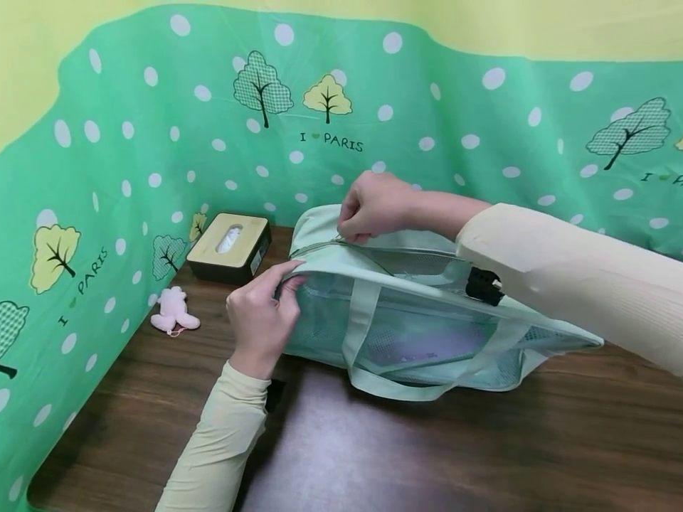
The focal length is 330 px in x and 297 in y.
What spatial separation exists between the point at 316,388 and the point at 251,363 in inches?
8.00

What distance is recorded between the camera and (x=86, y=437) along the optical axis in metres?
0.432

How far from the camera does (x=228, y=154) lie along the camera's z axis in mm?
640

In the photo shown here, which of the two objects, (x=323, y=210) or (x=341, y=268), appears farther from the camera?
(x=323, y=210)

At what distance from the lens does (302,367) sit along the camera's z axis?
1.727 feet

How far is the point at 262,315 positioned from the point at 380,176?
193 millimetres

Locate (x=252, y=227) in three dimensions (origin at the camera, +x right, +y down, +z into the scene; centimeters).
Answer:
(-18.2, -6.4, 67.1)

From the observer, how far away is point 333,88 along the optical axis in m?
0.503

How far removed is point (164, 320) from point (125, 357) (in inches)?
3.24

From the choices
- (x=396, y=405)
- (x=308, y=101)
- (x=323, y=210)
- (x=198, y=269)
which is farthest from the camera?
(x=198, y=269)

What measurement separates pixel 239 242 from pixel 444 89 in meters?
0.446

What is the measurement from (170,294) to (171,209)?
180 mm

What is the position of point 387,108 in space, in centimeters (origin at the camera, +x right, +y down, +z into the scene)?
(7.2, -25.9, 53.0)

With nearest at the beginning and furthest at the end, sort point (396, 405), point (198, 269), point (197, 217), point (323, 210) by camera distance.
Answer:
point (323, 210), point (396, 405), point (198, 269), point (197, 217)

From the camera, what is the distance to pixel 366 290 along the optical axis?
347 millimetres

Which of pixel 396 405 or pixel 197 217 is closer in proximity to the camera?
pixel 396 405

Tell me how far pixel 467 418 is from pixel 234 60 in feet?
2.210

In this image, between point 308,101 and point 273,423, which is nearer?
point 273,423

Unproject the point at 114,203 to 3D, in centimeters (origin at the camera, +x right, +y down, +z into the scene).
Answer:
(-30.6, -7.9, 43.4)

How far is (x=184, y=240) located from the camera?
0.681m

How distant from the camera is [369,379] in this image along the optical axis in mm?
453

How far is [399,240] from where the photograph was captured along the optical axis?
16.69 inches

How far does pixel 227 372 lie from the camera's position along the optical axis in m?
0.340
